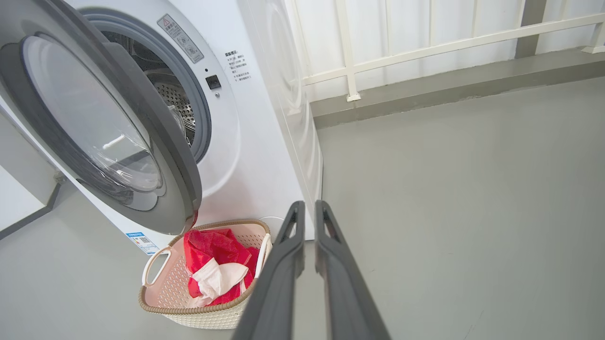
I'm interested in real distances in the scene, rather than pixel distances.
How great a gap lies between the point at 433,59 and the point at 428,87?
7.74 inches

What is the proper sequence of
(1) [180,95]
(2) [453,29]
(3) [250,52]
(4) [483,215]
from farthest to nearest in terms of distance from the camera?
(2) [453,29] > (4) [483,215] > (1) [180,95] > (3) [250,52]

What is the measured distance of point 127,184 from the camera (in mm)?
524

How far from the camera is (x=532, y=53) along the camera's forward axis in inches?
43.63

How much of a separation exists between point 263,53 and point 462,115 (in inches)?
36.08

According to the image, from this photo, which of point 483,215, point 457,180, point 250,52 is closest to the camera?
point 250,52

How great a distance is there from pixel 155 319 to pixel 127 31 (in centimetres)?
66.9

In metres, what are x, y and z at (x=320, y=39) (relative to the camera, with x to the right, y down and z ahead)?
(0.092, -0.627, 1.136)

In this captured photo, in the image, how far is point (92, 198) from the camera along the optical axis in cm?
61.9

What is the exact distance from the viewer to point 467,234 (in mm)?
544

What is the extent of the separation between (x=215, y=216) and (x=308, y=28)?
3.212 feet

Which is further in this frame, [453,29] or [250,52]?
[453,29]

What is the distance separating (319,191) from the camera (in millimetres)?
756

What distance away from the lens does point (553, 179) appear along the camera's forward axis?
589mm

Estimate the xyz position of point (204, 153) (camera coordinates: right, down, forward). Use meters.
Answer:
(-0.219, -0.030, 0.524)

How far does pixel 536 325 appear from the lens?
372mm

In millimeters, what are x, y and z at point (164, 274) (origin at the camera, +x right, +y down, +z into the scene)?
(-340, 266, 563)

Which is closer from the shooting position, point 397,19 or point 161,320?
point 161,320

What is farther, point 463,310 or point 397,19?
point 397,19

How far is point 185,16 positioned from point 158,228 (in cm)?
41.2

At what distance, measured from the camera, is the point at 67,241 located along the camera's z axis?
3.385ft

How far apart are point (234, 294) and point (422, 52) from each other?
1.266m

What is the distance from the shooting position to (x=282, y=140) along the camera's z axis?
1.521ft
